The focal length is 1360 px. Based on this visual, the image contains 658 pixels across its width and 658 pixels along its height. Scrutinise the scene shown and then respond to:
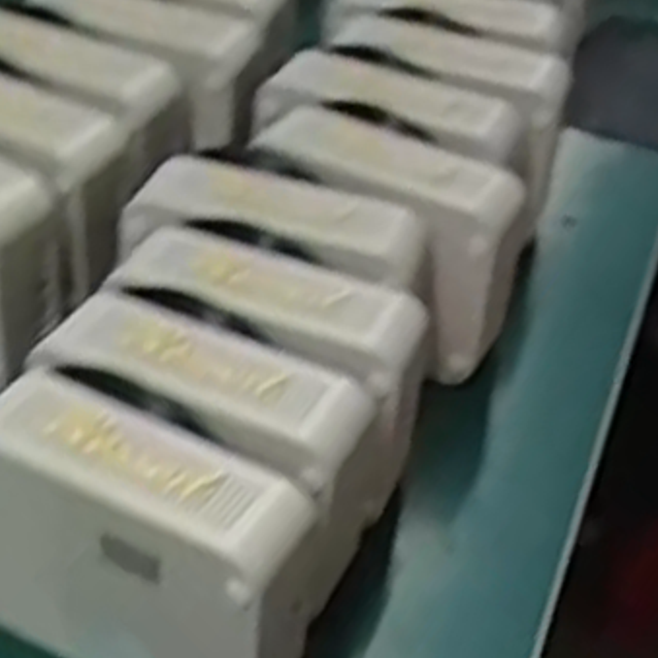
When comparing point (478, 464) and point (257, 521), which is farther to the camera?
point (478, 464)

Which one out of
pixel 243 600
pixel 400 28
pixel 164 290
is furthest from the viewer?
pixel 400 28

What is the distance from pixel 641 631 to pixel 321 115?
0.88 meters

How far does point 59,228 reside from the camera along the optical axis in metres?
0.60

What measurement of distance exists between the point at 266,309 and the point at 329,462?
7.4 cm

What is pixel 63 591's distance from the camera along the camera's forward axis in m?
0.48

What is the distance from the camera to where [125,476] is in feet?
1.47

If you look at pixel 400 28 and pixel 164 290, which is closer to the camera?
pixel 164 290

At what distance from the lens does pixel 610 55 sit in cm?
92.1

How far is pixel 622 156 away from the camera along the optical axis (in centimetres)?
80.4

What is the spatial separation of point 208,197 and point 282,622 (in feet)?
0.64

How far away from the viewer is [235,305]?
525 millimetres

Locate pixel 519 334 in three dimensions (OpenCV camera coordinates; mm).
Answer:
(96, 3, 686)

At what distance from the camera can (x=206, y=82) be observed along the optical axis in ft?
2.26

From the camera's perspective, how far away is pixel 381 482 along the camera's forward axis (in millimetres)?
556

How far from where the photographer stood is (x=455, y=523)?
591 mm

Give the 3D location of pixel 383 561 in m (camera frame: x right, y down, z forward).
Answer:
(0.023, 0.097, 0.564)

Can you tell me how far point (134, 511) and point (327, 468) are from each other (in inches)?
2.83

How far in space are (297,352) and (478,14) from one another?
0.30 meters

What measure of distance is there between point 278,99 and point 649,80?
35.9cm

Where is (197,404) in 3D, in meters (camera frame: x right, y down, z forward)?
(-0.047, 0.027, 0.483)

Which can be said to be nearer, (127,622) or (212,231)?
(127,622)

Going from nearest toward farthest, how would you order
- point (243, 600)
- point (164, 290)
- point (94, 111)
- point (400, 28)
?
point (243, 600)
point (164, 290)
point (94, 111)
point (400, 28)
